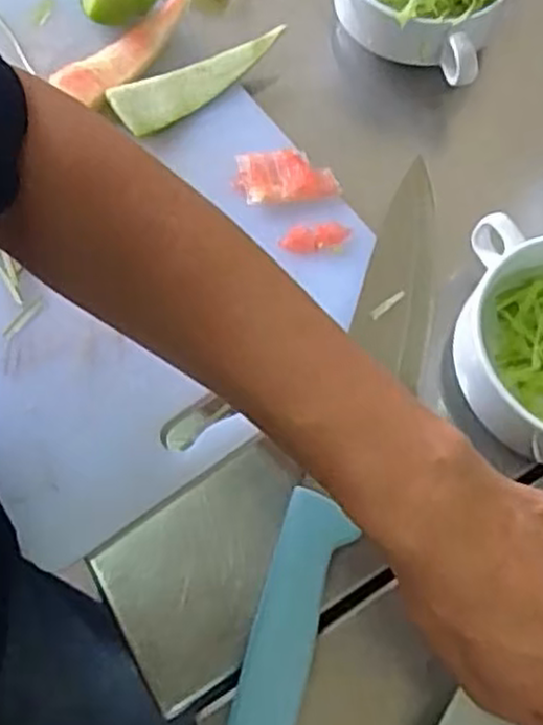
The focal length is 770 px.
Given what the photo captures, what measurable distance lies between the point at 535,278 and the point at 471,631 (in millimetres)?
184

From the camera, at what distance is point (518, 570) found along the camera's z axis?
286mm

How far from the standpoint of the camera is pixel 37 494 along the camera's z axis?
364 millimetres

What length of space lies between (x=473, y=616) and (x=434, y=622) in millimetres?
14

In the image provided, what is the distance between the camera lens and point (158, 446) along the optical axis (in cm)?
37.6

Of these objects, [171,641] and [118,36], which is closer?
[118,36]

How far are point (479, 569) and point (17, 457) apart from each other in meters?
0.211

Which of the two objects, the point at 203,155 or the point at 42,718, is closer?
the point at 203,155

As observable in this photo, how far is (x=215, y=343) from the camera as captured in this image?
284 mm

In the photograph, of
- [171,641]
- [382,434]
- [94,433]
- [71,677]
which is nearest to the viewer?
[382,434]

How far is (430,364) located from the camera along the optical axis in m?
0.415

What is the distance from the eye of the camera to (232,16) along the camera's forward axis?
0.479 metres

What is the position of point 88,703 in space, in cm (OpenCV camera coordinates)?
(-12.4, 22.4, 55.2)

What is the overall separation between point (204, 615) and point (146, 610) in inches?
1.38

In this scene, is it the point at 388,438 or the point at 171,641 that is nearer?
the point at 388,438

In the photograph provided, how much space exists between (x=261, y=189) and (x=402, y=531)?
8.20 inches

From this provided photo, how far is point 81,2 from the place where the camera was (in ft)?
1.450

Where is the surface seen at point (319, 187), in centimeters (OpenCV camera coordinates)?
(2.6, -9.7, 41.7)

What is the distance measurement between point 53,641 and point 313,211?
343 mm

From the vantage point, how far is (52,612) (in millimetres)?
555

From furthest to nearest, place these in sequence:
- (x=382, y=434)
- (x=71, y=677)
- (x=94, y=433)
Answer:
(x=71, y=677)
(x=94, y=433)
(x=382, y=434)

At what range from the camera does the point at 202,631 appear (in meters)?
0.491

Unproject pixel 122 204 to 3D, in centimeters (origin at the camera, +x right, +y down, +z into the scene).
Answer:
(-5.5, -5.8, 27.6)
